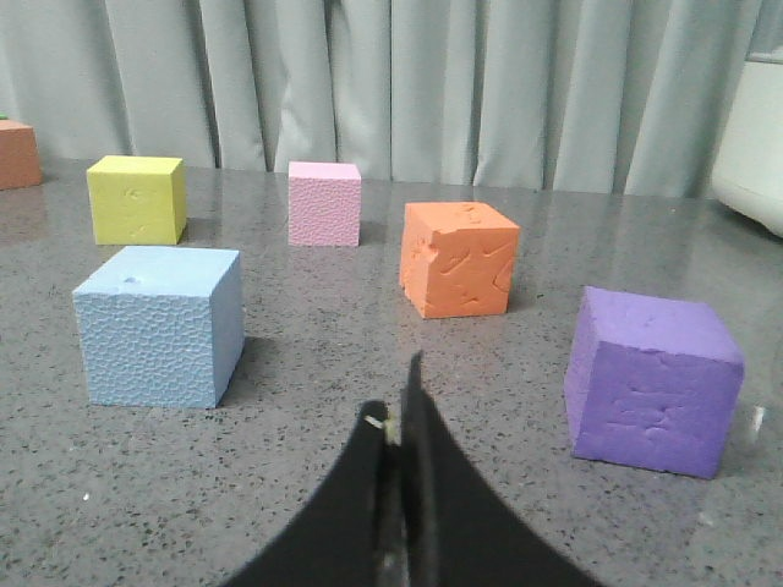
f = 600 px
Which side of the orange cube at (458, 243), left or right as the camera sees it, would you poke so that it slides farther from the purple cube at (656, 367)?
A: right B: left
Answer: A
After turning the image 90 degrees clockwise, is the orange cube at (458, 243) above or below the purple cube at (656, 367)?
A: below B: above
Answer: B
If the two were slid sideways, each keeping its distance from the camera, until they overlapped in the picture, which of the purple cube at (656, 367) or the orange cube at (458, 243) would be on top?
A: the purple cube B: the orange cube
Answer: A
